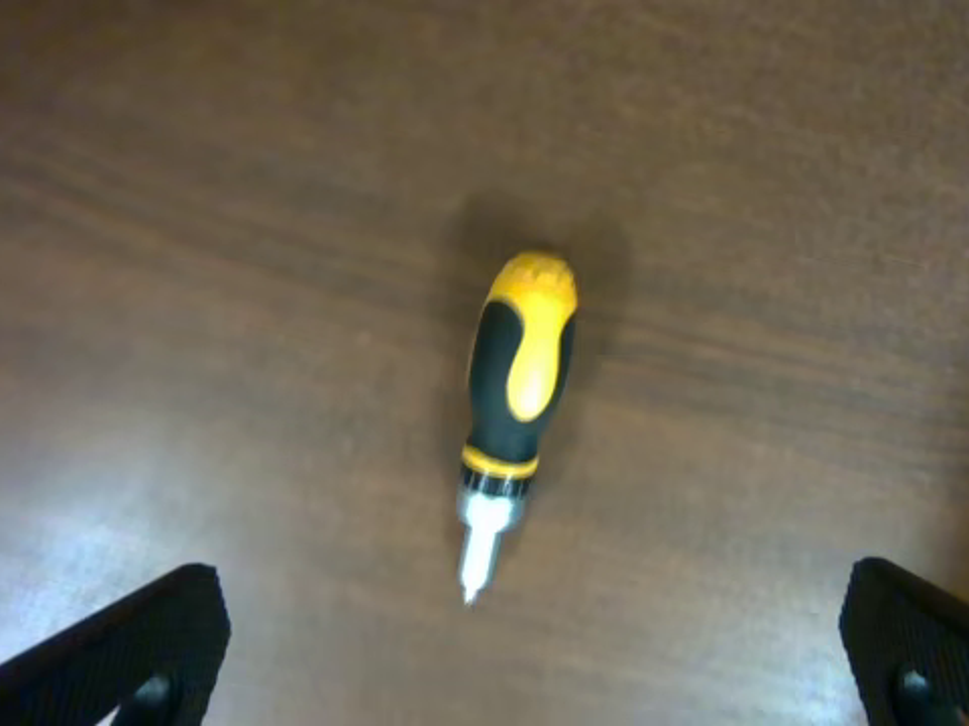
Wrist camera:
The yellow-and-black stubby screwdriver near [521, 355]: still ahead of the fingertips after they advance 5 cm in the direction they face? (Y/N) Y.
